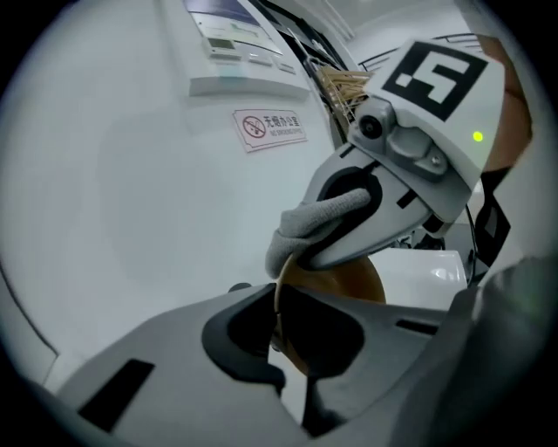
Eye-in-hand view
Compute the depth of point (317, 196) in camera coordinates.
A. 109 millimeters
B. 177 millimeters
A
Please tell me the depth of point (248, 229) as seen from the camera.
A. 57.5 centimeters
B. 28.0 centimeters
B
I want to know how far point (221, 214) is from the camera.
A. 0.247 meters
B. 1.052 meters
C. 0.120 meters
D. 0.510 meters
A
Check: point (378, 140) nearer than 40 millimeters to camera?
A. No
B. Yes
A
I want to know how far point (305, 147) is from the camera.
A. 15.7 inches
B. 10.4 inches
A
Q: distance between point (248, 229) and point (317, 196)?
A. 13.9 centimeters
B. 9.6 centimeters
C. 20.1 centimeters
C
